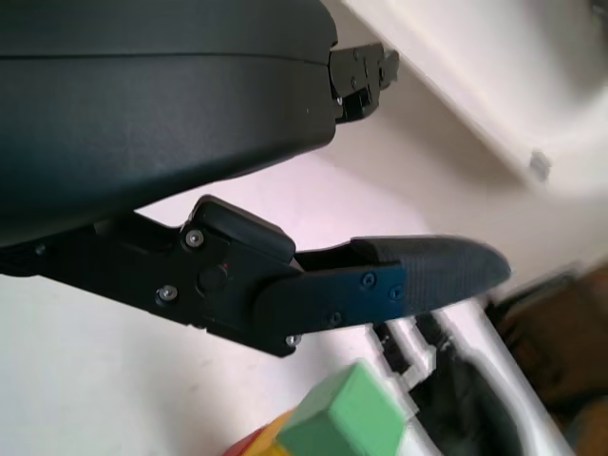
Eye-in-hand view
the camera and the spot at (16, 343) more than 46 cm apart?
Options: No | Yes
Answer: No
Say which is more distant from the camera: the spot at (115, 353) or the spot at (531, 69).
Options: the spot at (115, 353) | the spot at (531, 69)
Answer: the spot at (531, 69)
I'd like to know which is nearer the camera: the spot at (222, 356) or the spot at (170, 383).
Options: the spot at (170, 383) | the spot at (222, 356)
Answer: the spot at (170, 383)
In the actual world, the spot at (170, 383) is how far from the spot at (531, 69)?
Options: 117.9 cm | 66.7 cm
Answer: 66.7 cm
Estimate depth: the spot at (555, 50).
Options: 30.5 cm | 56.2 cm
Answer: 56.2 cm
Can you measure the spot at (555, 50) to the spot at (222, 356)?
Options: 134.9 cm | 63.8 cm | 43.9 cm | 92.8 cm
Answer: 63.8 cm
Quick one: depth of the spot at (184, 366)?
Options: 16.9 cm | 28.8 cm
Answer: 28.8 cm
